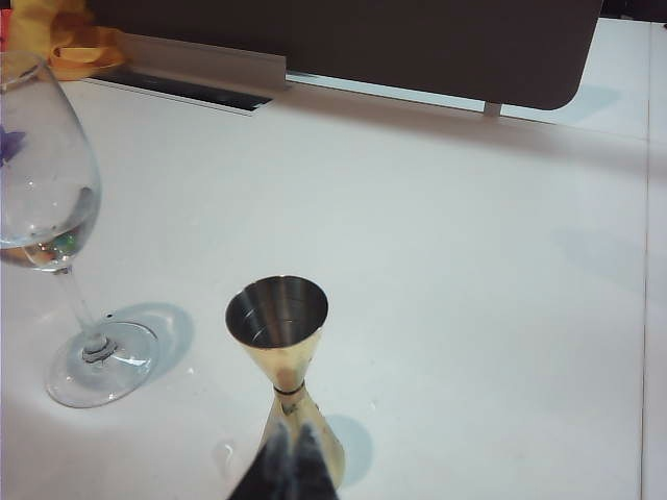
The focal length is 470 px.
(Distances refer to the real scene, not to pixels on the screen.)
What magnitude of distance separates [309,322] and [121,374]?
186 mm

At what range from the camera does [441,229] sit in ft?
1.504

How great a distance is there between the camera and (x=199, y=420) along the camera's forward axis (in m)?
0.299

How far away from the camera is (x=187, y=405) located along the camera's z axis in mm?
307

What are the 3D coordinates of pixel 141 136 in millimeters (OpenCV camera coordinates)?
(-266, -150, 639)

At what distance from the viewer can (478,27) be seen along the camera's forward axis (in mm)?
606

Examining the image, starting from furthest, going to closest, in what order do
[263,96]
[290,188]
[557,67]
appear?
[263,96] → [557,67] → [290,188]

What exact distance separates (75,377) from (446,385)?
0.250 meters

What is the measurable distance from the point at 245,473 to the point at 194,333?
0.122 m

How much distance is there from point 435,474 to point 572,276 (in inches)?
8.68

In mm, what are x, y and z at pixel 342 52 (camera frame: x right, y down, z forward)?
(4, -293, 711)

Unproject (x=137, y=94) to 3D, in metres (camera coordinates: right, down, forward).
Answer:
(-0.327, -0.249, 0.770)

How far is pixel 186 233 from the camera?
459mm

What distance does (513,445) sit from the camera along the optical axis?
282mm

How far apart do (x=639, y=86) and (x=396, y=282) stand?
637 mm

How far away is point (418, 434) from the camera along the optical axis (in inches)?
11.37

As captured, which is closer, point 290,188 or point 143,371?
point 143,371

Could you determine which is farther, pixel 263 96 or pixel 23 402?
pixel 263 96

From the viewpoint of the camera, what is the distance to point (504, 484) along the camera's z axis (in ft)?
0.867

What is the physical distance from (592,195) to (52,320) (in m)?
0.520

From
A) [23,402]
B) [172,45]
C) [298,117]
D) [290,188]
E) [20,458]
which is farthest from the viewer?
[172,45]

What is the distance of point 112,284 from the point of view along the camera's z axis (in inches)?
15.78

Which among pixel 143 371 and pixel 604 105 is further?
pixel 604 105
